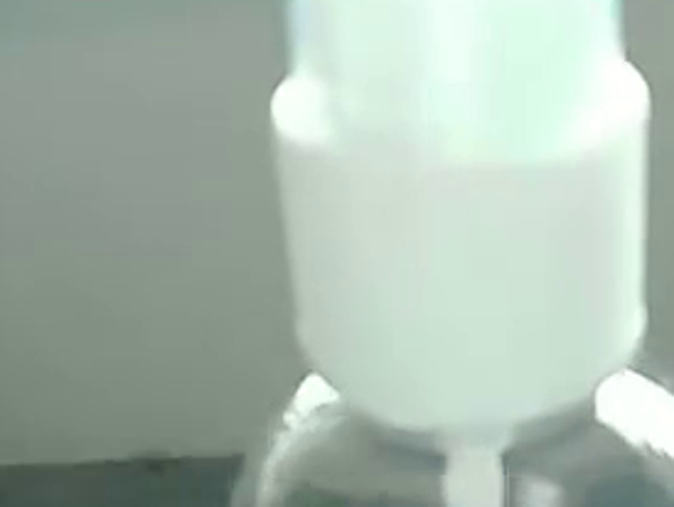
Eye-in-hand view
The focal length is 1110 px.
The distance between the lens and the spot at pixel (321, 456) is 3.4 inches.
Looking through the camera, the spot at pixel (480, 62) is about 2.6 inches away.
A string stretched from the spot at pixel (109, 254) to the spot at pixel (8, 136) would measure 2.6 inches.
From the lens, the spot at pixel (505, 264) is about 2.7 inches away.
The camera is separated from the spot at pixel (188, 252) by 20.1 inches.
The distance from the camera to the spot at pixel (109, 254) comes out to 20.6 inches.
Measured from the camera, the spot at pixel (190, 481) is 20.2 inches away.
